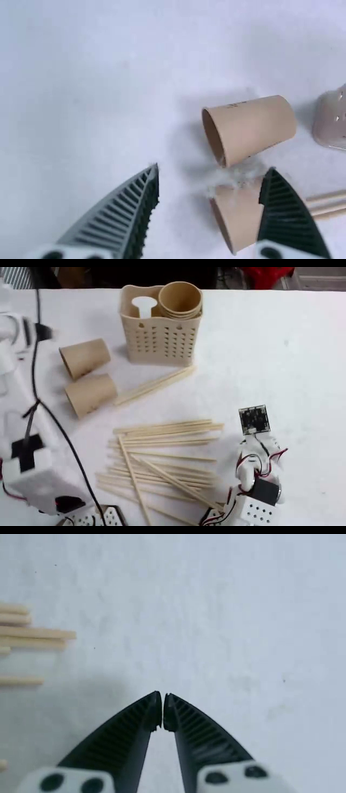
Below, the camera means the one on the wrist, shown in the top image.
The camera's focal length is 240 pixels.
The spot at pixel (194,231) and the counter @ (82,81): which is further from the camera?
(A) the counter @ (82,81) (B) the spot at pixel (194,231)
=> A
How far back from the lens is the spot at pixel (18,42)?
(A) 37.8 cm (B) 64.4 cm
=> A
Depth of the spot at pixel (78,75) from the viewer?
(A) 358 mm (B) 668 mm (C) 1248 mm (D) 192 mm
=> A
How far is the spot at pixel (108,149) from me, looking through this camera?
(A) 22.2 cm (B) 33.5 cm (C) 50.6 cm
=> B
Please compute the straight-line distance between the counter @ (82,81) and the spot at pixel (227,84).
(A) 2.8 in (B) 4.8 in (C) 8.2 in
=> C
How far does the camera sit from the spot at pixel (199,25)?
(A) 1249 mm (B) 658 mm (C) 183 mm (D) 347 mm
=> D
